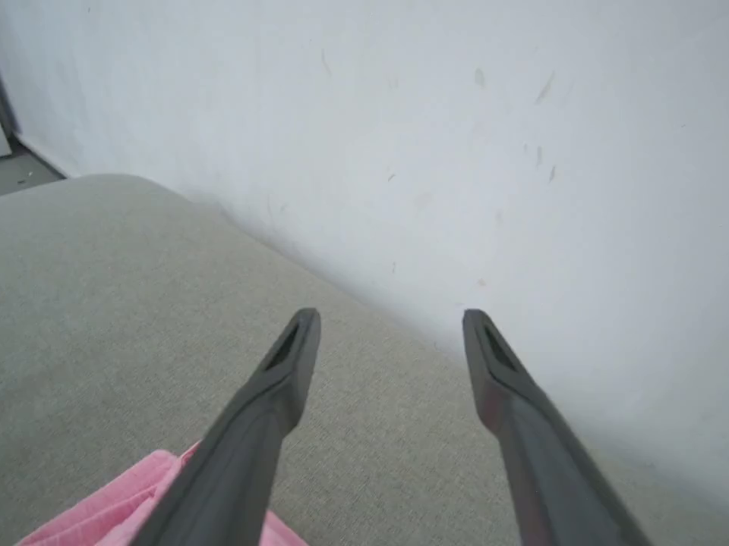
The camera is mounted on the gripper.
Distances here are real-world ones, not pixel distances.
Q: Measure the spot at pixel (508, 285) to the spot at pixel (109, 236), straight line.
A: roughly 48 cm
Q: What's the depth of the spot at pixel (86, 444) in this frame?
A: roughly 27 cm
Q: Which sits closer to the camera, the spot at pixel (507, 147) or the spot at pixel (508, 285), in this frame?
A: the spot at pixel (507, 147)
Q: Distance from the spot at pixel (86, 444) to the spot at pixel (404, 485)?
A: roughly 23 cm
Q: Can you tell me whether the spot at pixel (355, 26) or the spot at pixel (404, 485) is closer to the camera?
A: the spot at pixel (404, 485)
Q: distance from camera to the spot at pixel (66, 475)?
A: roughly 26 cm
Q: How distant is the spot at pixel (507, 147) from the spot at pixel (355, 26)?
A: roughly 20 cm
Q: Please tell me the depth of the spot at pixel (109, 236) as seen from the camera.
A: roughly 46 cm
